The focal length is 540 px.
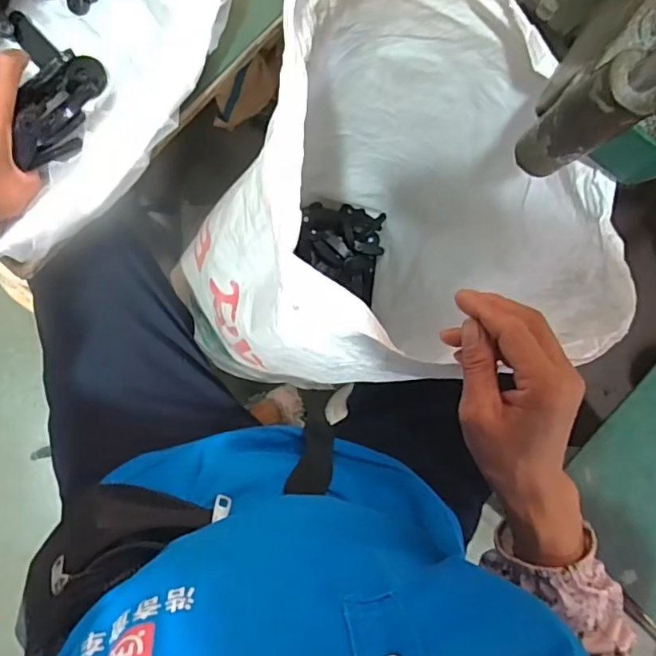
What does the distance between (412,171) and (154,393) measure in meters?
0.538

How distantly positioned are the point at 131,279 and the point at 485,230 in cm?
43.4

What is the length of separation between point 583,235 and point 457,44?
0.226 metres

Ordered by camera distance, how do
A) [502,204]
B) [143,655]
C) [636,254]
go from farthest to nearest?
[636,254], [502,204], [143,655]

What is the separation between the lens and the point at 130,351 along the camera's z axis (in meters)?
0.533

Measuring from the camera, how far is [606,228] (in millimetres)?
468

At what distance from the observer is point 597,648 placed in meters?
0.345

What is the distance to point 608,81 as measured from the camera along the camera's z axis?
0.311 meters

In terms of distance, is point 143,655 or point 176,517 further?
point 176,517

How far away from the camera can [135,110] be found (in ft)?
1.349

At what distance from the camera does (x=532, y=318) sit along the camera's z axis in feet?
1.164

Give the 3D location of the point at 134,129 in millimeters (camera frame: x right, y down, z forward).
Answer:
(-148, -152, 409)

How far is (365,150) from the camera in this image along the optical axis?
0.823 meters

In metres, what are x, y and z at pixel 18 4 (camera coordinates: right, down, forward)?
(-0.236, -0.246, 0.403)

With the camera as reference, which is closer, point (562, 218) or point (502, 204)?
point (562, 218)

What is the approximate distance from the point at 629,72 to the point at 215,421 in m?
0.436

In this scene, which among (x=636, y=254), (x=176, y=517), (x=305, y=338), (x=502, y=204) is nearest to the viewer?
(x=176, y=517)

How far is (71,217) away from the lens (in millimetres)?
397

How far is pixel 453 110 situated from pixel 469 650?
1.912ft

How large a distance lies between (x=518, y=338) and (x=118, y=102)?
1.100 feet

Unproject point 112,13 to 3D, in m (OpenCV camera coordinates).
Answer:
(-0.171, -0.248, 0.422)

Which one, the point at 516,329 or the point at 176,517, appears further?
the point at 176,517

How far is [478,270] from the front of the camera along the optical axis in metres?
0.679
